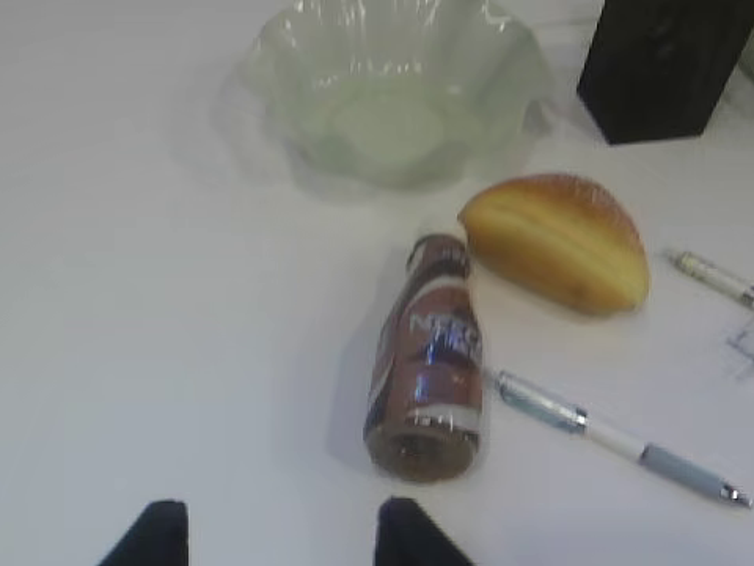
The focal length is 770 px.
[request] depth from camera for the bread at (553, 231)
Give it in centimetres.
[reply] 45 centimetres.
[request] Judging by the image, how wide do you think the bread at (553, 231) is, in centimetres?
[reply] 7 centimetres.
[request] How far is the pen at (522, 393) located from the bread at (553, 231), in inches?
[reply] 4 inches.
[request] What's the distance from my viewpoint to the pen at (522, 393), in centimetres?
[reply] 44 centimetres.
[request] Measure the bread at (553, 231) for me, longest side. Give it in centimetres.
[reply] 11 centimetres.
